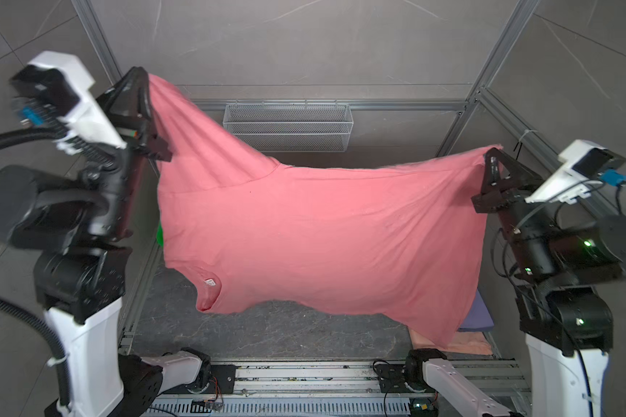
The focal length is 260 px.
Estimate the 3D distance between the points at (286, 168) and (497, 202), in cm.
31.5
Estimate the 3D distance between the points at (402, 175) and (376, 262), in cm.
20.0
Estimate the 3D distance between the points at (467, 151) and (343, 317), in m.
0.623
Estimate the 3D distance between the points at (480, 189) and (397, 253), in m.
0.184
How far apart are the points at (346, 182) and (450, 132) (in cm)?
84.4
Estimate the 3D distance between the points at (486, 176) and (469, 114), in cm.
67.7
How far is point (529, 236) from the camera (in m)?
0.375
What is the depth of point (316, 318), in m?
0.866
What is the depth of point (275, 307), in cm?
88.6
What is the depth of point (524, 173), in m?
0.384
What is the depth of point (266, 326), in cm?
84.8
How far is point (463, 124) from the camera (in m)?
0.978
